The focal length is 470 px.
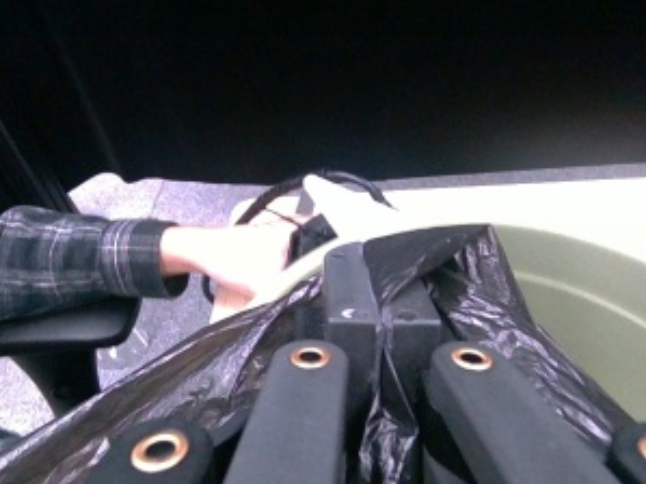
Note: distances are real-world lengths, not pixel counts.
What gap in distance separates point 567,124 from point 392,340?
1401mm

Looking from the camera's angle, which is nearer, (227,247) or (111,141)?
(227,247)

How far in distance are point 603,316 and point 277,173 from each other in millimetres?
1249

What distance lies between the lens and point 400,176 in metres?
1.413

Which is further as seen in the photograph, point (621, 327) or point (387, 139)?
point (387, 139)

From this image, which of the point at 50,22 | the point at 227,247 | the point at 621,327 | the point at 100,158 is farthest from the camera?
the point at 100,158

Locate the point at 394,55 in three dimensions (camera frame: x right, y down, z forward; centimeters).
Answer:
(17.3, -45.5, 114.9)

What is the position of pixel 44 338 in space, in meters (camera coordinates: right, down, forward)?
(-0.261, 0.090, 0.431)

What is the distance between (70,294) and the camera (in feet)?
1.411

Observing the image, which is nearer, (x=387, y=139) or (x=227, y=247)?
(x=227, y=247)

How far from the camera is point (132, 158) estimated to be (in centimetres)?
138.2

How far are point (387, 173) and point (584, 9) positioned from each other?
0.613 metres

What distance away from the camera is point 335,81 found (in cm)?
119.9

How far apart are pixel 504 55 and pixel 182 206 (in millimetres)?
1117

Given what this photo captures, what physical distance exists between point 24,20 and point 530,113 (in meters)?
1.283

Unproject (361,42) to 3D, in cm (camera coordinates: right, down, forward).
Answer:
(9.3, -47.8, 112.8)

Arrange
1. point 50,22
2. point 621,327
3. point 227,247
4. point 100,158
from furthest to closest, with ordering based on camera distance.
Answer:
point 100,158 > point 50,22 > point 227,247 > point 621,327

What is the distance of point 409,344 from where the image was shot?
0.080 m

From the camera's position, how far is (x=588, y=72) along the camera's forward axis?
1165mm

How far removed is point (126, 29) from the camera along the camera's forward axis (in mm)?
1115

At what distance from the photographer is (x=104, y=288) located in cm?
42.9

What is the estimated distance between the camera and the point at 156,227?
1.383 feet

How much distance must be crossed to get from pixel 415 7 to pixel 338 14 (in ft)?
0.580
